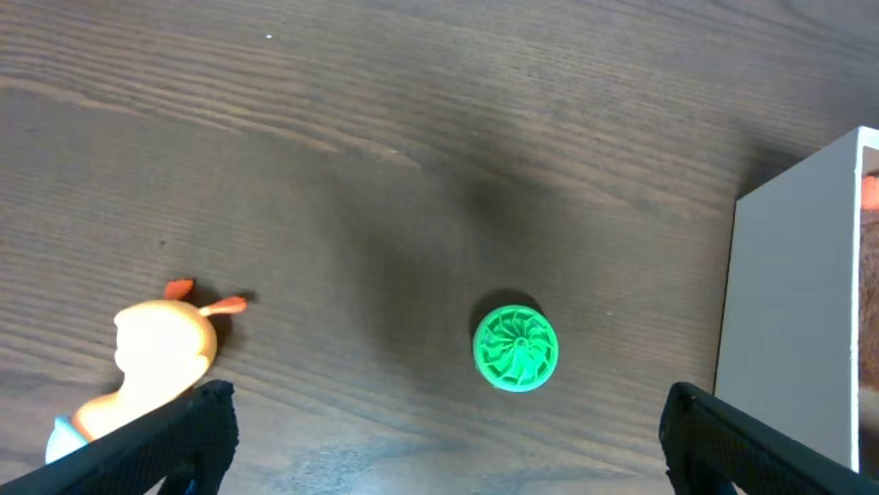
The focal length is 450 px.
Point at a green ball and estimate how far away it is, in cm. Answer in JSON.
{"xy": [518, 348], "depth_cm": 26.7}
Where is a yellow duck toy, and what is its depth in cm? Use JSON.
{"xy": [158, 359], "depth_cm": 24.9}
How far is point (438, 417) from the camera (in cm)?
27.9
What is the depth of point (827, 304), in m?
0.223
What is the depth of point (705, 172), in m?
0.347
